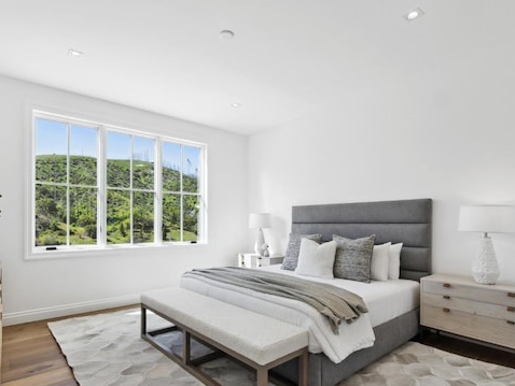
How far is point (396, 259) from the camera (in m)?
3.354
